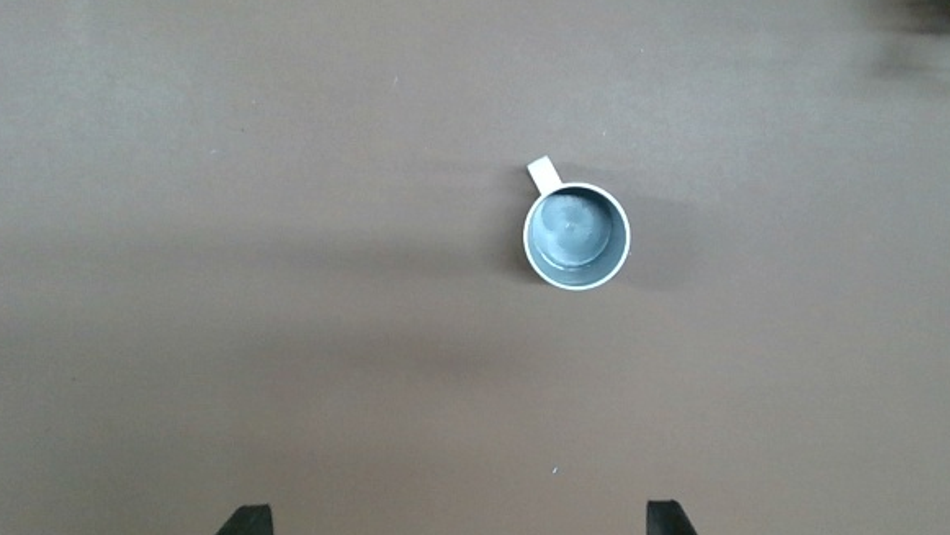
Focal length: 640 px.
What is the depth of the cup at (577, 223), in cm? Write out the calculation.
Real size ≈ 9.4 cm
Endpoints: (572, 290), (580, 184)
Size in pixels = sqrt((580 - 572)^2 + (290 - 184)^2) = 106 px
Distance from the camera = focal length * real size / size in pixels = 640 * 9.4 / 106 = 56.8 cm
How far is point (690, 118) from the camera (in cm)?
56.7
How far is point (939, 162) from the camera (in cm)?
55.7
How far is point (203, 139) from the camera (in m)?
0.60
